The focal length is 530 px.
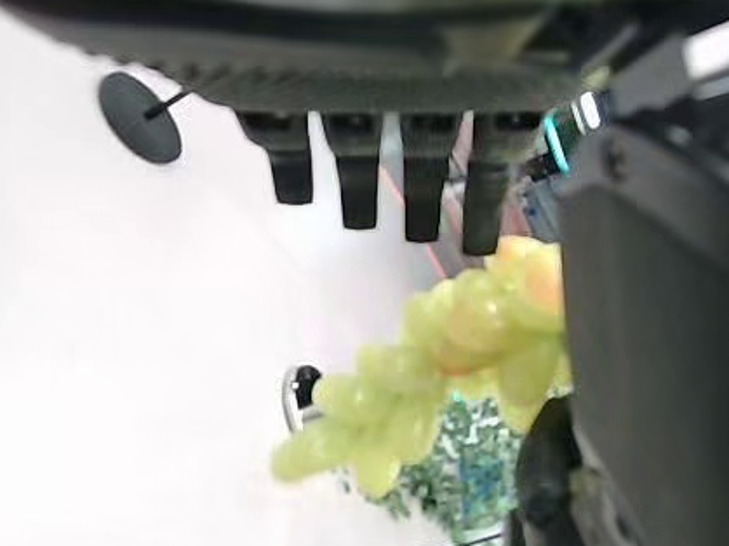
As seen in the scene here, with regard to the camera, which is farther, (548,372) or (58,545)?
(58,545)

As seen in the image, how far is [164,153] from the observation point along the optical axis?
4.473 feet

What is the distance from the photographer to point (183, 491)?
1.03 m

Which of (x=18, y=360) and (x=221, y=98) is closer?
(x=221, y=98)

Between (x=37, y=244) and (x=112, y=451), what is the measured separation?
389 millimetres

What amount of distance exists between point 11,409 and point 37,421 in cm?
4.3

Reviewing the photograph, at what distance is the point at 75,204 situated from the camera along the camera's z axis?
3.511 ft

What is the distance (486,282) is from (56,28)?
128mm

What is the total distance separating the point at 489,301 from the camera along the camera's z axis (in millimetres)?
156

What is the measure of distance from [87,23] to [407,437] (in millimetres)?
145

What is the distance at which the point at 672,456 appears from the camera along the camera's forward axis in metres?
0.07

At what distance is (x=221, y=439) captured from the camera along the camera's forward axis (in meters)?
1.18

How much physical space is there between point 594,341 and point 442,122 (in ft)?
0.17

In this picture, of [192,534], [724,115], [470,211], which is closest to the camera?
[724,115]

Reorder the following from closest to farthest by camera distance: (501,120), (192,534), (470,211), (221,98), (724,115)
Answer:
1. (724,115)
2. (221,98)
3. (501,120)
4. (470,211)
5. (192,534)

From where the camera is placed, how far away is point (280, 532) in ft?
4.02

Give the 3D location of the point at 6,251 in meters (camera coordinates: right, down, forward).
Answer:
(-0.594, -0.036, 0.901)

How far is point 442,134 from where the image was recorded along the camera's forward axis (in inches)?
4.60

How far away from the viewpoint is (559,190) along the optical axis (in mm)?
74

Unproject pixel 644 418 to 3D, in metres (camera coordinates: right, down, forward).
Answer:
(0.038, 0.020, 0.071)

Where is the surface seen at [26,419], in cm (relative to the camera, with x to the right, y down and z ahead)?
(-51.6, 22.5, 82.6)

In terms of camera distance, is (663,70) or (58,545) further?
(58,545)

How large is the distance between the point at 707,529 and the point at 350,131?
9.5cm
